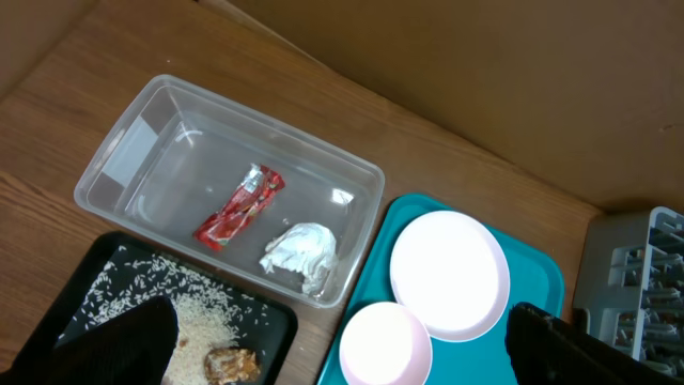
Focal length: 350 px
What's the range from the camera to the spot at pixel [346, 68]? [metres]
Around 0.581 m.
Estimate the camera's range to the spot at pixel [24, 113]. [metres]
Around 0.484 m.
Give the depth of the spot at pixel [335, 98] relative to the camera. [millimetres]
Around 582 mm.
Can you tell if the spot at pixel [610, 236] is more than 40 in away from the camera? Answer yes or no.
No.
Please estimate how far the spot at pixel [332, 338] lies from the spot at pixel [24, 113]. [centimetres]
Around 53.4 cm.
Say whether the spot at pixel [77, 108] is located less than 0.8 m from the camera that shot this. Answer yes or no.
Yes.
